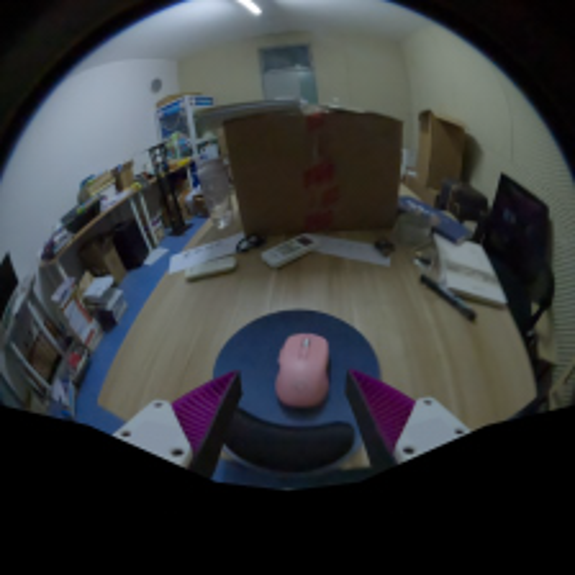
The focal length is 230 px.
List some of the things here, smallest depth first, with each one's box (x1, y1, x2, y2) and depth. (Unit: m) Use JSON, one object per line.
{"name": "pink computer mouse", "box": [275, 334, 329, 408], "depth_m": 0.266}
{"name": "dark blue mouse pad", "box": [213, 311, 380, 444], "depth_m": 0.318}
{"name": "black marker pen", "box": [421, 275, 477, 321], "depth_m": 0.350}
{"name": "white notebook", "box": [434, 234, 508, 308], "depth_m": 0.385}
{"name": "cardboard box", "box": [223, 108, 403, 236], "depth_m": 0.461}
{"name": "white remote control", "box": [262, 234, 318, 267], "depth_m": 0.477}
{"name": "white remote control", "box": [185, 257, 236, 280], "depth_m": 0.481}
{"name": "white paper sheet", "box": [316, 234, 390, 267], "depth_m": 0.496}
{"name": "clear plastic cup", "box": [198, 159, 234, 228], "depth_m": 0.545}
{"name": "white paper sheet", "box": [169, 234, 244, 275], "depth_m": 0.561}
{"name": "cardboard box", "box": [416, 110, 465, 190], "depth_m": 1.373}
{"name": "cardboard box", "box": [110, 162, 133, 193], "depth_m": 1.745}

